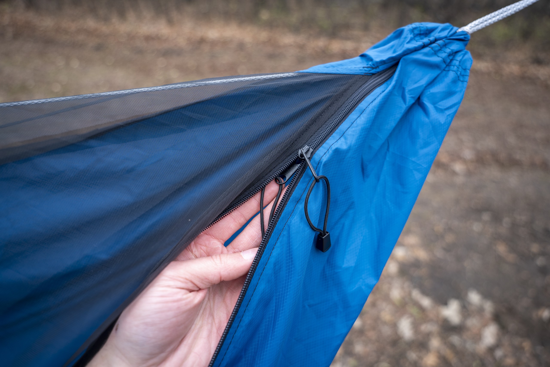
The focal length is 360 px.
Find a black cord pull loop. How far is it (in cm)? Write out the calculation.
Location: (322, 233)
Edges: (307, 146), (325, 251)
Span in pixels = sqrt((325 - 307)^2 + (251 - 146)^2) = 107 px
True span ≈ 7.2 cm
Depth = focal length * true span / span in pixels = 360 * 7.2 / 107 = 24.2 cm
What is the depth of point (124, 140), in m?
0.219
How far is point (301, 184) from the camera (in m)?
0.240
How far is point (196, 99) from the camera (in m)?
0.233
